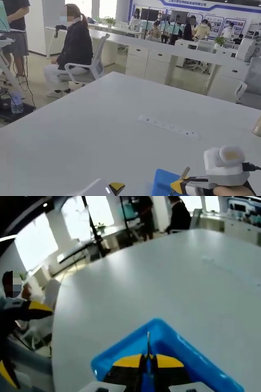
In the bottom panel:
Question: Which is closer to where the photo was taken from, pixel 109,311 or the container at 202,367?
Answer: The container at 202,367.

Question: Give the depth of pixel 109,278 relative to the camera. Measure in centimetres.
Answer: 44.6 centimetres.

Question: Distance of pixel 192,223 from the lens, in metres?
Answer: 1.275 metres.

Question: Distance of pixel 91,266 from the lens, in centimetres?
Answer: 62.5 centimetres.

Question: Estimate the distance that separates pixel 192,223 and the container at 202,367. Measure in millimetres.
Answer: 1775 millimetres.

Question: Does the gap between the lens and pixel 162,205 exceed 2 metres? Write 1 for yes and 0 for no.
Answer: 1

